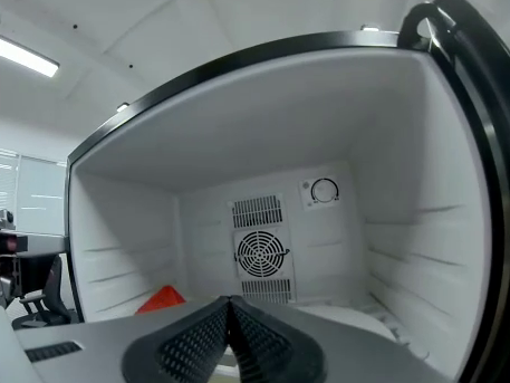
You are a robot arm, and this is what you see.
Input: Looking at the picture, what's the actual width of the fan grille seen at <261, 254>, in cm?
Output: 8.2 centimetres
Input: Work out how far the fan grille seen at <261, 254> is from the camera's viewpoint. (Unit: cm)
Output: 28.9 centimetres
